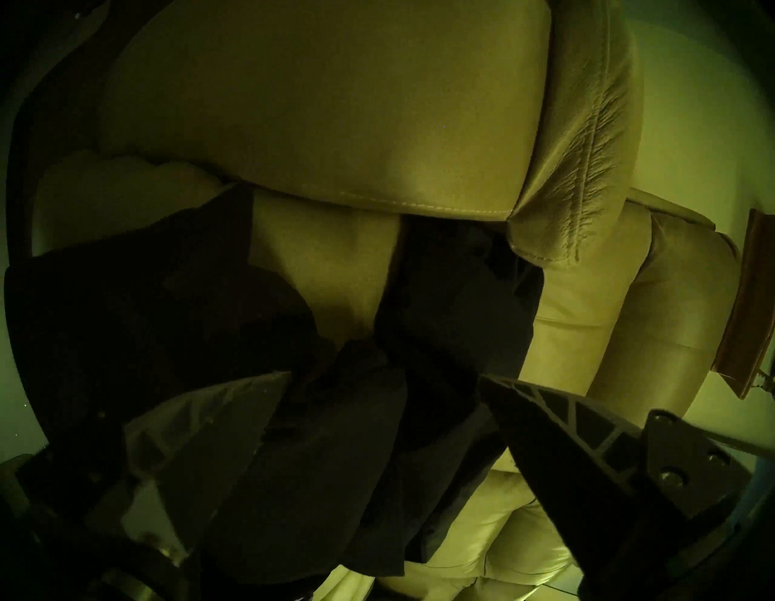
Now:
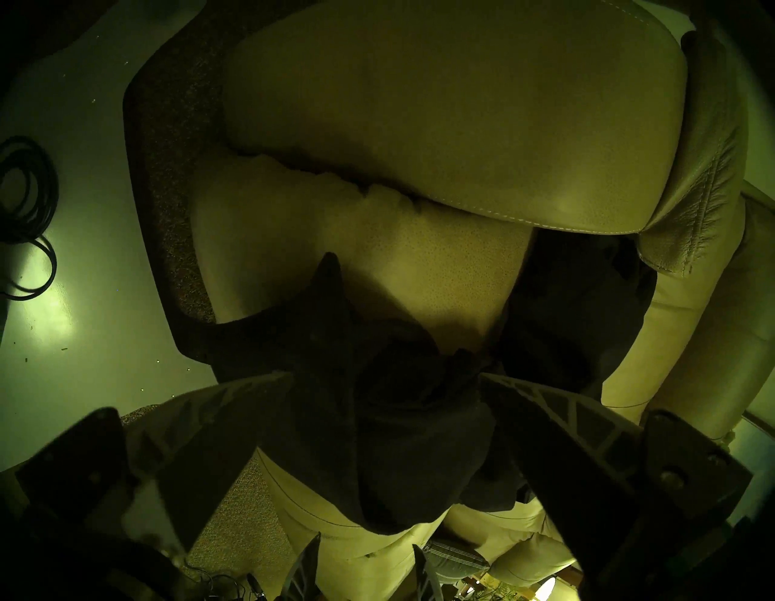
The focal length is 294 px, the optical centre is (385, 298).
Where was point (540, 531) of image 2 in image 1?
[483, 574]
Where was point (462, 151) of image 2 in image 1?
[275, 116]
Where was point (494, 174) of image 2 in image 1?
[310, 139]
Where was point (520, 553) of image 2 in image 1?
[466, 600]
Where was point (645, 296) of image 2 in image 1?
[529, 299]
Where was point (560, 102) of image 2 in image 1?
[374, 46]
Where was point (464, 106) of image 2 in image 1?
[274, 66]
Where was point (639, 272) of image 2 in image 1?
[519, 273]
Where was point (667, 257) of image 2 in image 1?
[543, 243]
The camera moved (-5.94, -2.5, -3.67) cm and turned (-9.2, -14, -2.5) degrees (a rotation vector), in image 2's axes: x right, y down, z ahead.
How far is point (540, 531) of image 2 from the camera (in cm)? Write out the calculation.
Match in image 1: (483, 574)
Lens distortion: too large to triangulate
Estimated depth ≈ 95.8 cm
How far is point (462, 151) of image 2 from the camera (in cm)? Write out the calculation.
Match in image 1: (275, 116)
Lens distortion: too large to triangulate
Estimated depth ≈ 15.7 cm
